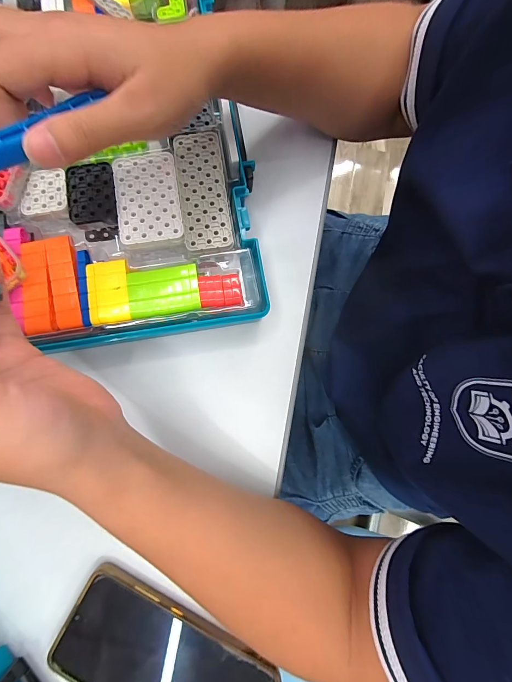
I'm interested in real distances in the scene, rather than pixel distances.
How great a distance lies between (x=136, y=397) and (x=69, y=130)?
0.654 ft

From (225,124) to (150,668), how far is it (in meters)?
0.431

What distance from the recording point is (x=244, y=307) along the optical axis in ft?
0.825

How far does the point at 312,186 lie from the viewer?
305 mm

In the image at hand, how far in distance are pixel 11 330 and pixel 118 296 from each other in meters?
0.078

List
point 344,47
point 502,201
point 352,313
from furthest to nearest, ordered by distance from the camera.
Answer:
point 352,313 > point 344,47 > point 502,201

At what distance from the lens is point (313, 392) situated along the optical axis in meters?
0.435

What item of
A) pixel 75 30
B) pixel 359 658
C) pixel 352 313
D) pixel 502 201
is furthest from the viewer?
pixel 352 313

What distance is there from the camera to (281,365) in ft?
0.951

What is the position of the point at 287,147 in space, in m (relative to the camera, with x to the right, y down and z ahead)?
(0.028, -0.188, 0.309)

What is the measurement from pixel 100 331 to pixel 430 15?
0.335 metres

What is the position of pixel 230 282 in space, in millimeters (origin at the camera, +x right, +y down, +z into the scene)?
(-22, -47, 254)

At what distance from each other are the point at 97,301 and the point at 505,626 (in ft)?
0.942

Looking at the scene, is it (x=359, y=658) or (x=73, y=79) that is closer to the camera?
(x=73, y=79)

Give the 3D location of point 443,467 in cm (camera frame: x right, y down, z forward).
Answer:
(11.8, 8.0, 22.0)

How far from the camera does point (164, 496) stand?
177 millimetres

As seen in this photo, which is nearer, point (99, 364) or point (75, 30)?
point (75, 30)

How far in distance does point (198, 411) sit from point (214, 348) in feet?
0.186

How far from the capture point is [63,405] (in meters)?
0.146

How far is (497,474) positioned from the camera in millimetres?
193

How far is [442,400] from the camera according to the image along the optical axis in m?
0.233

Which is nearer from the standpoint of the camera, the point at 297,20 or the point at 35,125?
the point at 35,125

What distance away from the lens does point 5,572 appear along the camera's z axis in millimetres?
243
